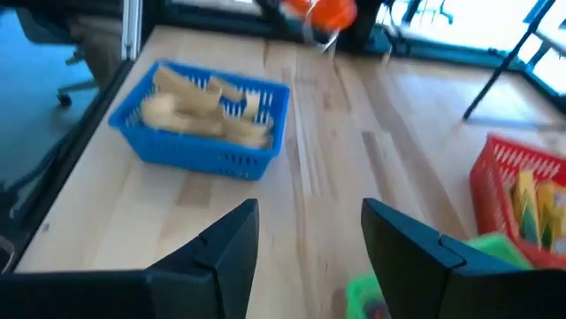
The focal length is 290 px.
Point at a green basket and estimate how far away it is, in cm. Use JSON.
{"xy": [364, 293], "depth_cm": 20.6}
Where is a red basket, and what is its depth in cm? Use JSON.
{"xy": [506, 158], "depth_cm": 34.4}
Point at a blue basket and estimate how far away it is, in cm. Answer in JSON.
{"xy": [191, 151], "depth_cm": 26.8}
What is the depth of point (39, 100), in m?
1.379
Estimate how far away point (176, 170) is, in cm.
29.6
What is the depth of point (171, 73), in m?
0.286
